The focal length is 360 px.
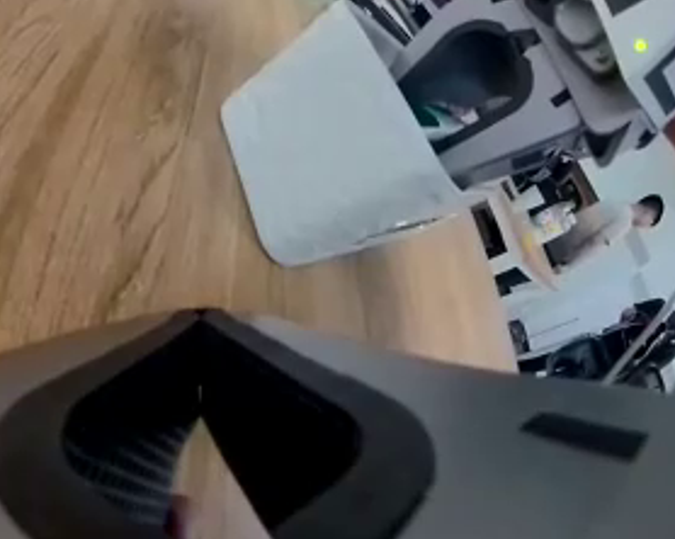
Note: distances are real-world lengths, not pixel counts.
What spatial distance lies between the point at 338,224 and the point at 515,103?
111 millimetres

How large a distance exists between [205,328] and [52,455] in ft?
0.210

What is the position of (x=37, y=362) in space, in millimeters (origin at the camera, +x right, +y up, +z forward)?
(-61, -26, 65)

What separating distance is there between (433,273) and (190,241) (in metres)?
0.318

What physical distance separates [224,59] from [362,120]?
14.3 cm

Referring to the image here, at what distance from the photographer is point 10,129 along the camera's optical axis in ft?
0.311

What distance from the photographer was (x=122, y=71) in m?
0.148

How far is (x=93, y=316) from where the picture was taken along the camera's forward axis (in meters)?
0.118

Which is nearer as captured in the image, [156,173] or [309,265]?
[156,173]

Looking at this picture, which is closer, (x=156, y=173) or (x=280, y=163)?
(x=156, y=173)

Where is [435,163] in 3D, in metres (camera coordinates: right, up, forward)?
(0.042, 0.041, 0.153)

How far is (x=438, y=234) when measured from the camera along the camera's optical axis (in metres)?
0.500

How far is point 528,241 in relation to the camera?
1593 mm

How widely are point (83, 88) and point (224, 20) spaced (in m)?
0.181

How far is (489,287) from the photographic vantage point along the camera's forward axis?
0.638m

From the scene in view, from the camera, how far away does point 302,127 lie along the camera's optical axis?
179mm

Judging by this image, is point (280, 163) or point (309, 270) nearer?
point (280, 163)

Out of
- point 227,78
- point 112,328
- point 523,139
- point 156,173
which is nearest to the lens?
point 112,328

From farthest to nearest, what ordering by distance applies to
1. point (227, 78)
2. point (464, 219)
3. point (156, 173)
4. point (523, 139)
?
point (464, 219) > point (227, 78) > point (523, 139) > point (156, 173)

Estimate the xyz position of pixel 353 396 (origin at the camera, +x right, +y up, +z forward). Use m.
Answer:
(0.003, -0.024, 0.074)

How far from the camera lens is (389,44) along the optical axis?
0.713 ft

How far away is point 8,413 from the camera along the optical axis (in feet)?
0.160

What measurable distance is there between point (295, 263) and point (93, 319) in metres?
0.117
